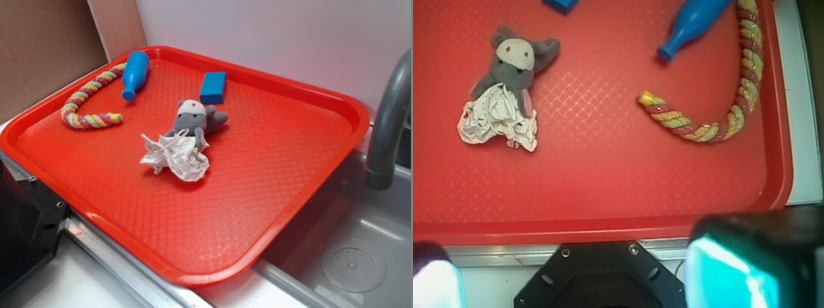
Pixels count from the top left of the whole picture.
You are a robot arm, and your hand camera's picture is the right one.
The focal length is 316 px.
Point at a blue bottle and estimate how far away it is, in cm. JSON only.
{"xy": [700, 10], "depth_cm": 27.4}
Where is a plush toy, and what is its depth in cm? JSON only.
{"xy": [514, 62], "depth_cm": 25.2}
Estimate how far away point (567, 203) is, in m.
0.287
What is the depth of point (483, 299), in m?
0.283
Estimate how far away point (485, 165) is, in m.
0.289
